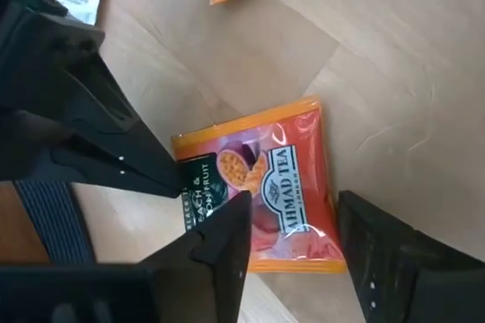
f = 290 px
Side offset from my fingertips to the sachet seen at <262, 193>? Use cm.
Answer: About 1.3 cm to the left.
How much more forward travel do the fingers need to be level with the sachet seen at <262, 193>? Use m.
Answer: About 0.008 m along the axis.
